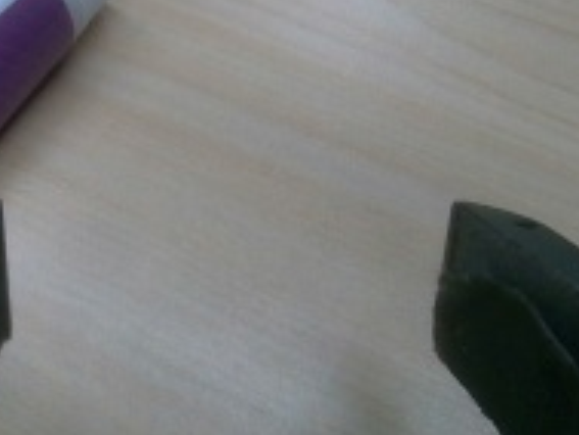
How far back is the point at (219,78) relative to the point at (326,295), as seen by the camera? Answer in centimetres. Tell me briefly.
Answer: Looks like 2.3 cm.
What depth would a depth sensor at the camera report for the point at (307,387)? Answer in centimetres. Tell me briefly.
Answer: The depth is 12.7 cm.
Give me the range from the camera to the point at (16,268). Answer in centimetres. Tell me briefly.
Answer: About 12.9 cm from the camera.
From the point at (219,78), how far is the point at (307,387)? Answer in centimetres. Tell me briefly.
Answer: Around 7.6 cm, point to point.
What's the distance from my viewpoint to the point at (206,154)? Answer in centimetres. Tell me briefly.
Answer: 14.9 cm or so.
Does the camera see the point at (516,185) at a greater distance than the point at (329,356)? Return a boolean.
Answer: true
